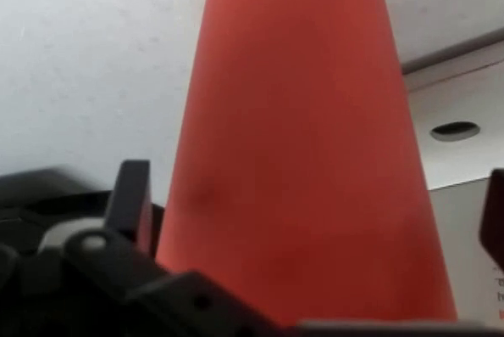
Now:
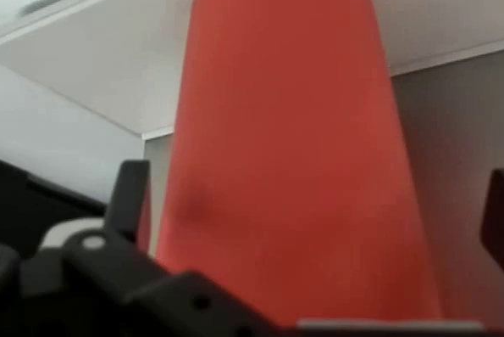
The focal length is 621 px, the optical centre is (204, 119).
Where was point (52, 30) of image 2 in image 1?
hidden
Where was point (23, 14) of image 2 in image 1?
hidden
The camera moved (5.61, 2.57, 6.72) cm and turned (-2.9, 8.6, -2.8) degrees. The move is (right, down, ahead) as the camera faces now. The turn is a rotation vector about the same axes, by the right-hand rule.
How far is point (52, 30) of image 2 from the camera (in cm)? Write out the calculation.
Match in image 1: hidden, so can't triangulate
Depth by eye ≈ 22.4 cm
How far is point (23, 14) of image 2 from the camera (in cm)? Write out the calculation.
Match in image 1: hidden, so can't triangulate
Depth by eye ≈ 25.3 cm
